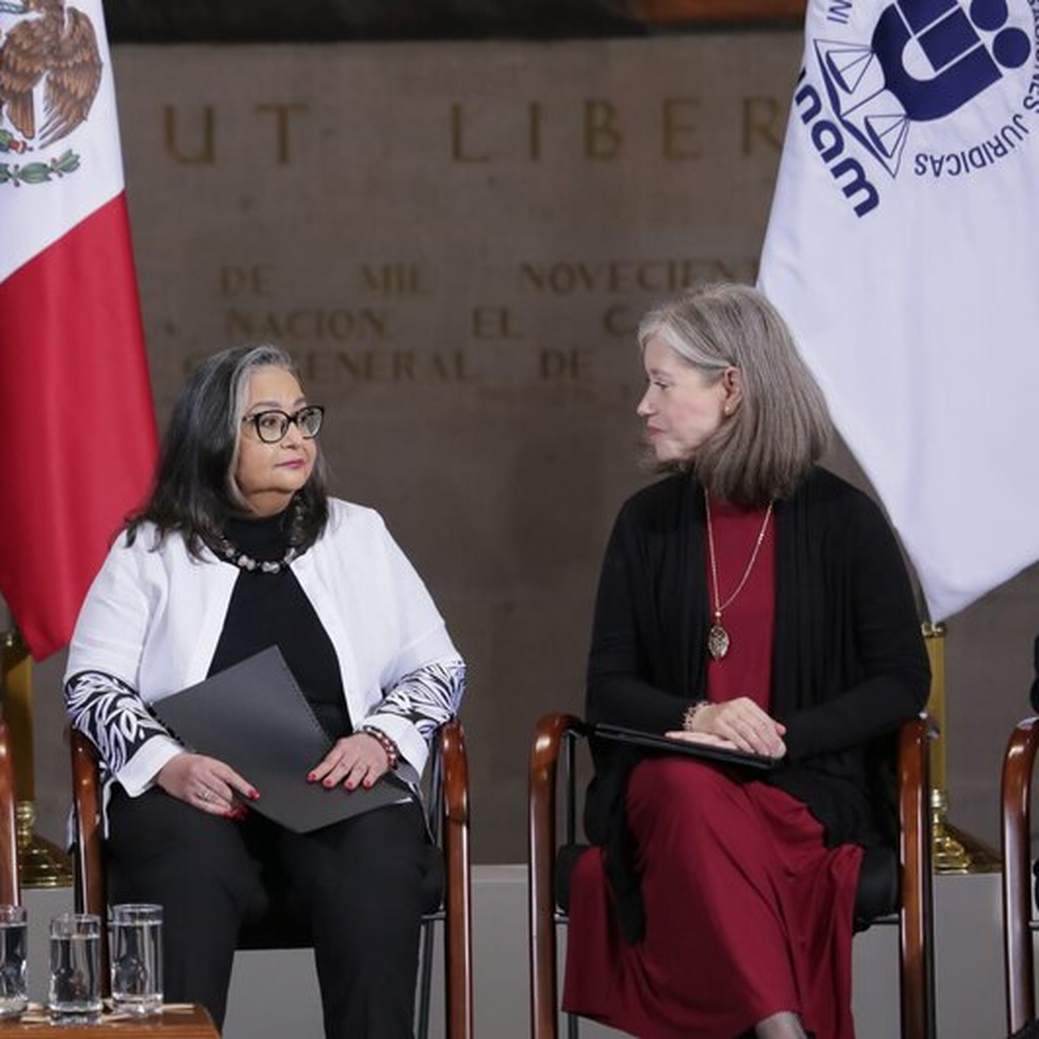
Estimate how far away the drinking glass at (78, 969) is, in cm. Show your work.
Opposite edges: (74, 912), (74, 1025)
Actual size ≈ 15.7 cm
Size in pixels = 1025 − 912 = 113 px
Focal length ≈ 5200 px
Distance from the camera = focal length × actual size / size in pixels = 5200 × 15.7 / 113 = 722.5 cm
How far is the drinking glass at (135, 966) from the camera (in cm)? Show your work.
Opposite edges: (135, 903), (136, 1016)
Actual size ≈ 16.1 cm
Size in pixels = √((136 − 135)² + (1016 − 903)²) = 113 px
Distance from the camera = focal length × actual size / size in pixels = 5200 × 16.1 / 113 = 740.9 cm
